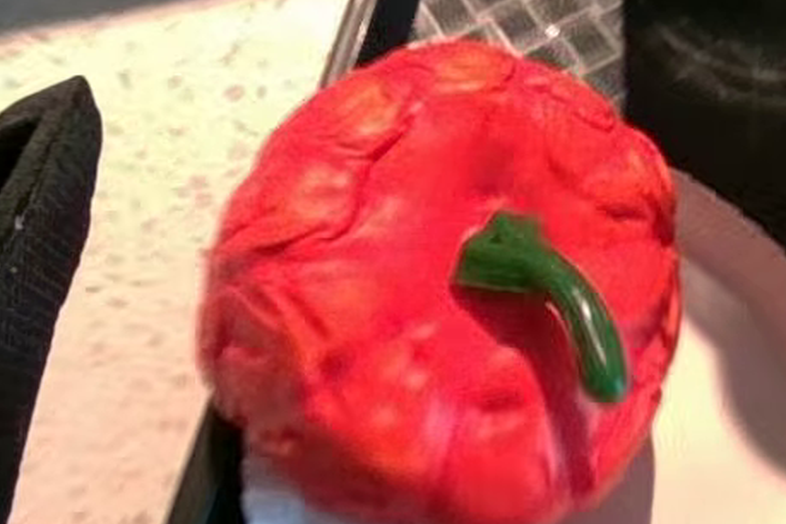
Q1. Is the red pepper too wide to fit between gripper fingers opened all the way to 0.1 m?
1) Yes 2) No
A1. 2

Q2. When the red pepper is moved to the black tray located at (768,59), is the motion up or down in the image?
1) down 2) up
A2. 2

Q3. Which way does the red pepper need to move relative to the camera to reach the black tray located at (768,59), farther or closer?
1) farther 2) closer
A3. 1

Q4. in this photo, which way does the red pepper have to slide to end up at the black tray located at (768,59): right or left?
1) right 2) left
A4. 1

